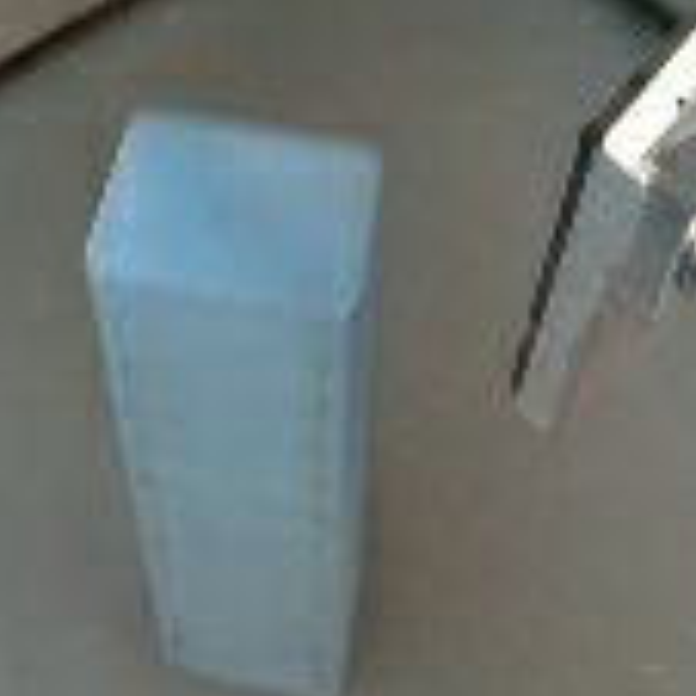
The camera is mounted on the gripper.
Depth estimate for the spot at pixel (649,95), please. Measure in cm. Answer in JSON.
Answer: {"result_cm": 11.0}
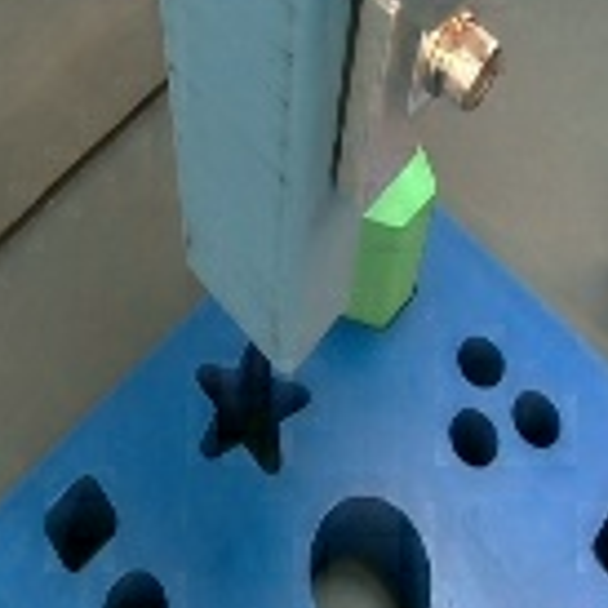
Depth estimate for the spot at pixel (135,144), please. Measure in cm. Answer in JSON.
Answer: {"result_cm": 40.1}
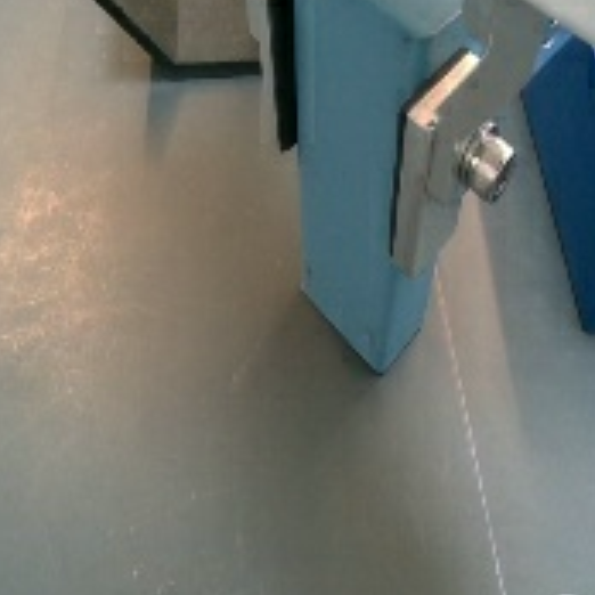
Depth estimate for the spot at pixel (53,76), please. Measure in cm. Answer in JSON.
Answer: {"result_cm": 24.7}
